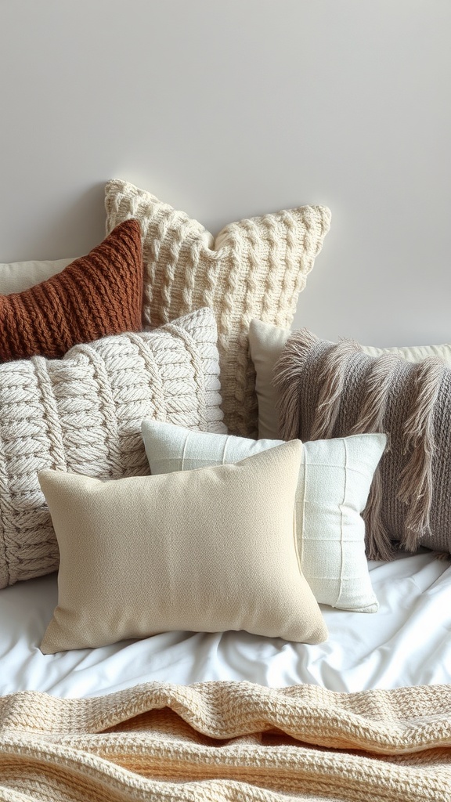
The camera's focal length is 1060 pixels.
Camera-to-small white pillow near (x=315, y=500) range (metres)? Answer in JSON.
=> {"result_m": 1.96}
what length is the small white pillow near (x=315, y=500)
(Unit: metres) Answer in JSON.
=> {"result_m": 0.55}
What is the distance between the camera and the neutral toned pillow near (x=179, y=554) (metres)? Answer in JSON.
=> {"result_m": 1.83}
